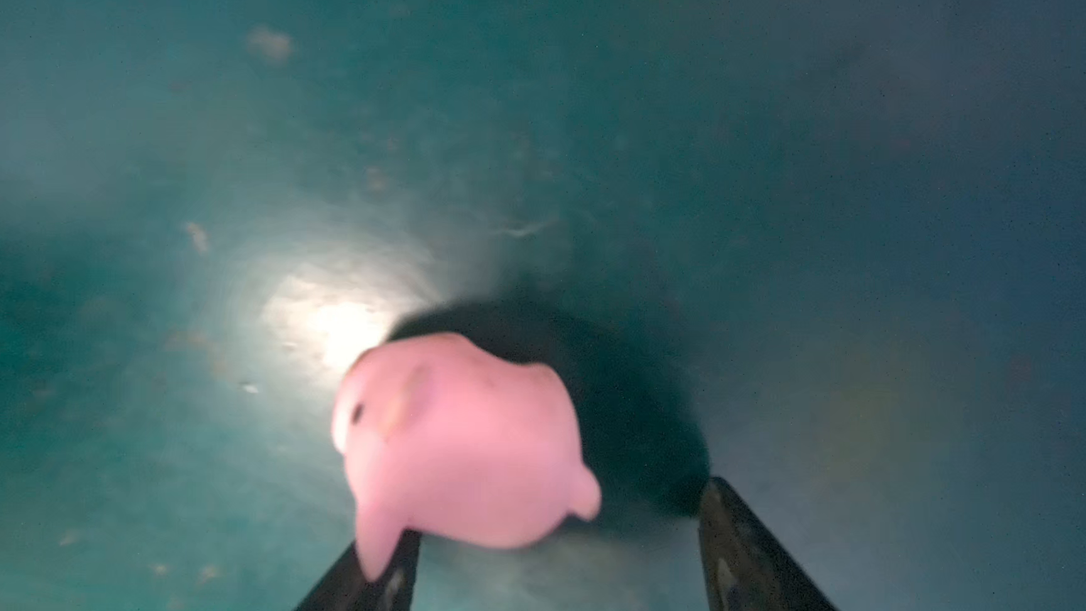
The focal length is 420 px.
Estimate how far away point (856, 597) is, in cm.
10.3
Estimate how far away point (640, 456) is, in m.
0.096
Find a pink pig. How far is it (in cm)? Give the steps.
Location: (454, 425)
Endpoints: (344, 469), (576, 417)
Apparent size = √((576 − 344)² + (469 − 417)²) = 238 px
True size ≈ 4.3 cm
Distance = focal length × true size / apparent size = 420 × 4.3 / 238 = 7.6 cm
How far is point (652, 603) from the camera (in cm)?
10.3
